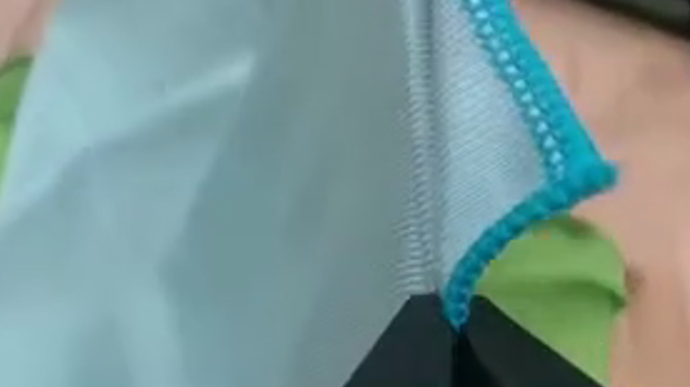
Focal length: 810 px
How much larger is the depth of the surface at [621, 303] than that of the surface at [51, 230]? Approximately 157 millimetres.
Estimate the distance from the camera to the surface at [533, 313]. The surface at [533, 313] sits about 432 millimetres away.
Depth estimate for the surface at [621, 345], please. It's roughly 484 millimetres from the lens.
